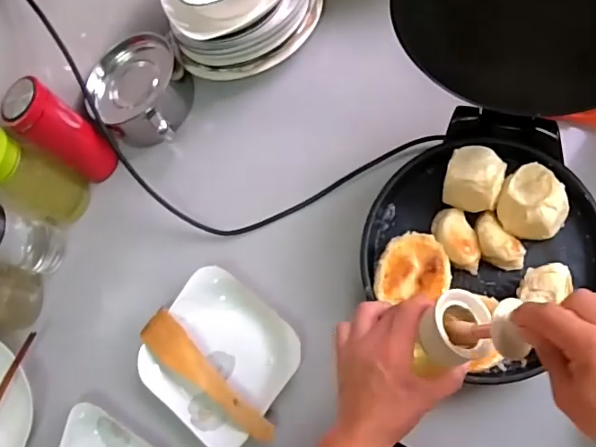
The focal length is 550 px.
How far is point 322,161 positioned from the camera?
2.639 ft

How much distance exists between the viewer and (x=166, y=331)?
2.158 ft

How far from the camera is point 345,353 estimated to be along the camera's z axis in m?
0.502

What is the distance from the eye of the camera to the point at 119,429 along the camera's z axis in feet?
2.168

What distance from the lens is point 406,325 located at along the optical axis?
467 millimetres

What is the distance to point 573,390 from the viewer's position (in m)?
0.326

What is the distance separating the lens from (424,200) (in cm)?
63.9

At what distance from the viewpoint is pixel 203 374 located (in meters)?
0.645

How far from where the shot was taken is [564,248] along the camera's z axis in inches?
23.24
